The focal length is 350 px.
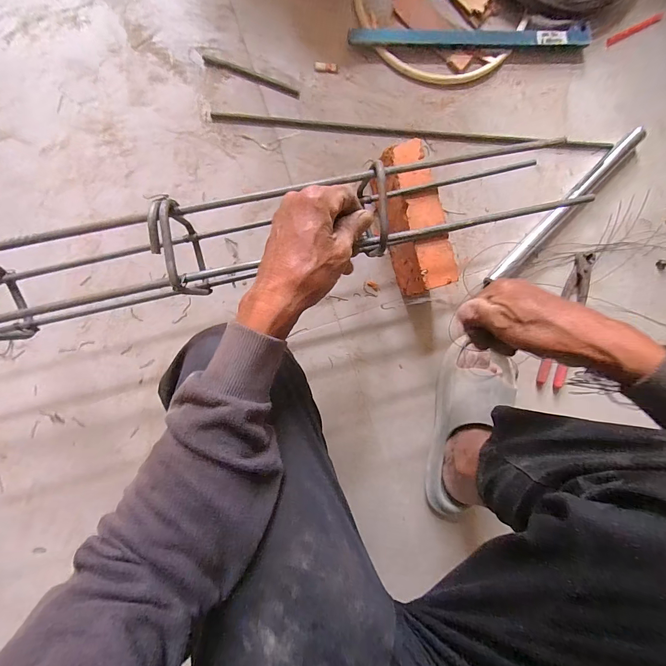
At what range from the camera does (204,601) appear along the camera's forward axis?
0.824 ft

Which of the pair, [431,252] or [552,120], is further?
[552,120]

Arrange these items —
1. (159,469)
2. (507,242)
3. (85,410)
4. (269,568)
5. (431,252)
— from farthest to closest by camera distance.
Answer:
(507,242)
(85,410)
(431,252)
(269,568)
(159,469)

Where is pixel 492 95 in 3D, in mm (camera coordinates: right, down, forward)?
(254, -379, 554)

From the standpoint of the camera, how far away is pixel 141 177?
49.9cm

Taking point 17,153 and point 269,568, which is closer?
point 269,568

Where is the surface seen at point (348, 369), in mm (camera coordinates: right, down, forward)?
(23, 57, 541)

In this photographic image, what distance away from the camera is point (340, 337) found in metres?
0.537

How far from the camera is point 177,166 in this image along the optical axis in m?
0.506

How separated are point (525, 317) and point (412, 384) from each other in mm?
287

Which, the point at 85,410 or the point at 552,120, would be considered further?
the point at 552,120

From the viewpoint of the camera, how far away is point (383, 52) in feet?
1.711

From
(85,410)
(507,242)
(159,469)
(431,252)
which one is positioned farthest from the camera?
(507,242)

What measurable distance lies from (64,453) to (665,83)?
3.620 ft

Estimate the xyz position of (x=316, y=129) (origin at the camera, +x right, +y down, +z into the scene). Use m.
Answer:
(-0.024, -0.308, 0.527)

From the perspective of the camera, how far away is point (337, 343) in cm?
53.7

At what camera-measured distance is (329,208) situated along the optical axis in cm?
27.1

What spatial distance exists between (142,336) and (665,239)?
0.835 m

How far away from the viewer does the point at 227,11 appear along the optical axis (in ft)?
1.646

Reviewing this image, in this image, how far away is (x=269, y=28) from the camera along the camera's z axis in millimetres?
509

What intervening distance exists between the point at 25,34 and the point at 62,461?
0.590 meters

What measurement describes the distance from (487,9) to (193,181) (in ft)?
1.687

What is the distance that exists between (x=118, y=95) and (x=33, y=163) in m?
0.151
